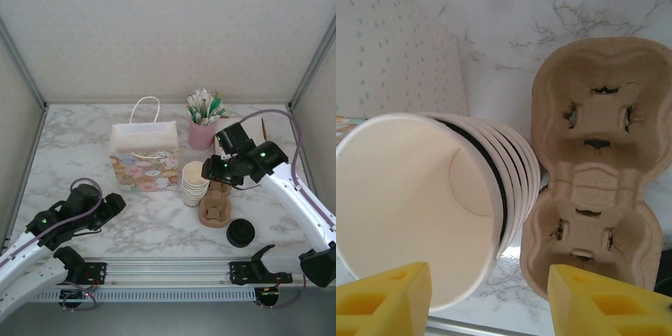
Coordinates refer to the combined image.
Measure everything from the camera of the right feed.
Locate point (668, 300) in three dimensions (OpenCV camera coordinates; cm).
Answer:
(4.0, 3.2, 6.8)

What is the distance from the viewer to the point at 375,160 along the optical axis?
14.7 cm

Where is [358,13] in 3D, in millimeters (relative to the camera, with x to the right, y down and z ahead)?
(-91, -97, 167)

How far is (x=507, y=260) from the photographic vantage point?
332 mm

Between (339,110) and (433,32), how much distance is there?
0.14 meters

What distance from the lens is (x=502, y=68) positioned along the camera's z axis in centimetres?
30.8

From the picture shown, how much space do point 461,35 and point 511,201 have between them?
0.26 meters

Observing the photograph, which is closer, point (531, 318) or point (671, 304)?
point (671, 304)

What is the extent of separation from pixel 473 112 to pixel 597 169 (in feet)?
0.54

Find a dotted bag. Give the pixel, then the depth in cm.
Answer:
[363,63], 16.8 cm

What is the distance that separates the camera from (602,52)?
20.0 cm

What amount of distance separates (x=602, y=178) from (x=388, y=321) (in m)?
0.19

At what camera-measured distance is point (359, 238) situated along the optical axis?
142mm

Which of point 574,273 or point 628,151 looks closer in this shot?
point 574,273

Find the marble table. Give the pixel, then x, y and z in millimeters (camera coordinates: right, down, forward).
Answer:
[502,36], at (-1, -145, 304)

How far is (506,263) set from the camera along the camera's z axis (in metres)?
0.33

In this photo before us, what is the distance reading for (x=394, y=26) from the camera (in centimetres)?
19.9

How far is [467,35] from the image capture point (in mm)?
315

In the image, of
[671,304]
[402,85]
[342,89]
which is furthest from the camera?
[402,85]

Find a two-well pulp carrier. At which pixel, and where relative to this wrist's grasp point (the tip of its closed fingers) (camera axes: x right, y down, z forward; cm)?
(600, 161), offset (7.9, -4.1, 12.4)
